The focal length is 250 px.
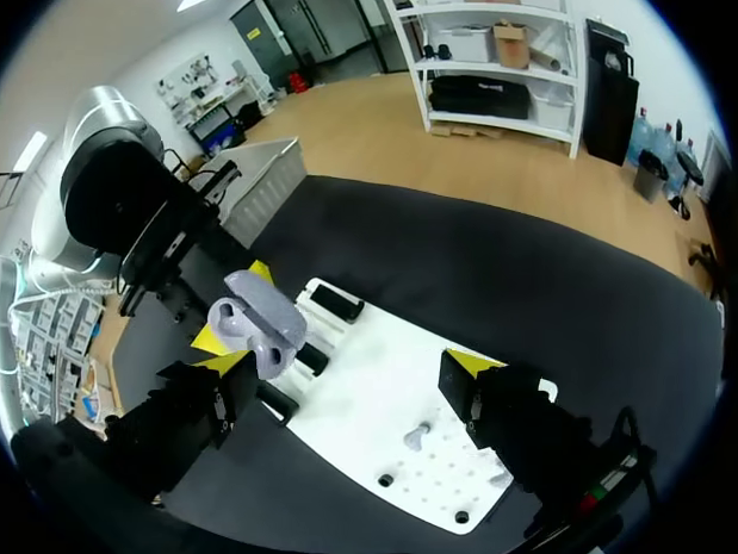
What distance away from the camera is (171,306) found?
130mm

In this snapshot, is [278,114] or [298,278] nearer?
[298,278]

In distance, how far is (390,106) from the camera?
205.4 centimetres

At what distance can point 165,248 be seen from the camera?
12.4cm

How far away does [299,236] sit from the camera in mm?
363

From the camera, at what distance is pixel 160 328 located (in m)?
0.366

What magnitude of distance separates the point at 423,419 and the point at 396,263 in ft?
0.560

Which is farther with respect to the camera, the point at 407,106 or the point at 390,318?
the point at 407,106

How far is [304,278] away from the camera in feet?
1.048

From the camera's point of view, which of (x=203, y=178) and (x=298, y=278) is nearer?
(x=298, y=278)

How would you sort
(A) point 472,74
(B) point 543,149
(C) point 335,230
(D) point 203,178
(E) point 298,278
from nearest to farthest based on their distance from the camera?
(E) point 298,278 < (C) point 335,230 < (D) point 203,178 < (B) point 543,149 < (A) point 472,74

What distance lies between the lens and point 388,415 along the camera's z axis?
202 millimetres

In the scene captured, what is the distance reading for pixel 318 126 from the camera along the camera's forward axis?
7.408 feet

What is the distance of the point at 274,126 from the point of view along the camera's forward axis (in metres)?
2.774

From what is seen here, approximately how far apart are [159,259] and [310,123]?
289.1 centimetres

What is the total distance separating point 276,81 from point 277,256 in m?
4.835

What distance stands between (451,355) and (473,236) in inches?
8.32

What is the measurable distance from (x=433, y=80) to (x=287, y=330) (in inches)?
80.50

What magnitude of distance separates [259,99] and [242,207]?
13.842ft

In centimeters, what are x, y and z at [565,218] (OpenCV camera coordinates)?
(102.6, -28.5, 99.0)

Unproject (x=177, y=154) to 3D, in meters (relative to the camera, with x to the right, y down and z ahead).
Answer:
(-2.589, -1.646, 2.378)

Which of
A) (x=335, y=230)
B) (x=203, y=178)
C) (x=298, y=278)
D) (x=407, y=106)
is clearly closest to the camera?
(x=298, y=278)

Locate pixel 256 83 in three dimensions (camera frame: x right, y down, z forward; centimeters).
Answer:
(-188.5, -330.5, 306.0)
